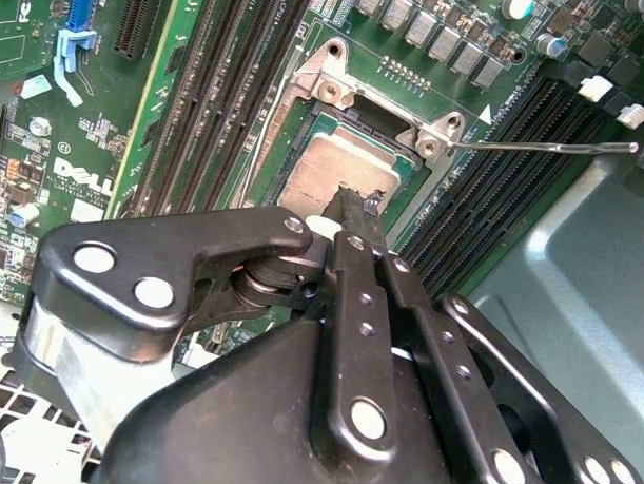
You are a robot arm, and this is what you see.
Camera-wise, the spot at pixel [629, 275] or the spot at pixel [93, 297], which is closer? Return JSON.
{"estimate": "spot at pixel [93, 297]"}

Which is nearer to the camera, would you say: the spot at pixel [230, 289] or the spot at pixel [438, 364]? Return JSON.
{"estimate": "spot at pixel [438, 364]"}

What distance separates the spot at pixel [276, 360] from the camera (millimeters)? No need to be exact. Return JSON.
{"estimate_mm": 72}

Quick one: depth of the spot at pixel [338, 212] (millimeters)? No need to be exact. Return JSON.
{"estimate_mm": 148}

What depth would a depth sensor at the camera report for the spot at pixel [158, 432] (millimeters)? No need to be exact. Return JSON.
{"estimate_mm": 51}

